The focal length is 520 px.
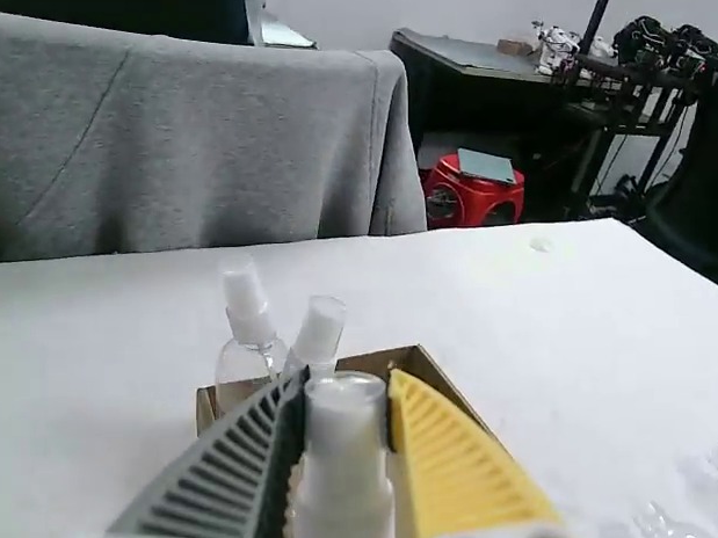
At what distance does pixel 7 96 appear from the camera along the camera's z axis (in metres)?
0.396

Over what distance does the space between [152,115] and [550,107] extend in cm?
174.5

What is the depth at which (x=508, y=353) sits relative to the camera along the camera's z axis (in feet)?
1.383

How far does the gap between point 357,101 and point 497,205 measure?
3.496 ft

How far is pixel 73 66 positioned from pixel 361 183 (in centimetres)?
25.8

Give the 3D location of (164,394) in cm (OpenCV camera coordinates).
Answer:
(-13.1, 8.4, 35.4)

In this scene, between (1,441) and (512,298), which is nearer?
(1,441)

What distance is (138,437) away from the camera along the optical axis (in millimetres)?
324

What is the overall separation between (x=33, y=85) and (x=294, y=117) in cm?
19.9

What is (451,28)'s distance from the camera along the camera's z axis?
198.0 centimetres

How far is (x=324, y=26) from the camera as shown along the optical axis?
186.2 cm

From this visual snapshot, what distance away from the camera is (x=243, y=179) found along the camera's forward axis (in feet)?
1.584

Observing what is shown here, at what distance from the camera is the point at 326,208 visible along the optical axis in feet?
1.769

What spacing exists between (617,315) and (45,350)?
18.56 inches

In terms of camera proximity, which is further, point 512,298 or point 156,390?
point 512,298

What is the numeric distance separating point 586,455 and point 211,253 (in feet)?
1.184

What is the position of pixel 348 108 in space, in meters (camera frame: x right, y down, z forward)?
(-0.010, -0.147, 0.481)

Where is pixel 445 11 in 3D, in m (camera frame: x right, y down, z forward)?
(0.322, -0.955, 1.944)

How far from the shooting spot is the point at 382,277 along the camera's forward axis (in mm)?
496

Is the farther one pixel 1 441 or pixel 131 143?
pixel 131 143

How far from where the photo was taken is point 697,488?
324mm
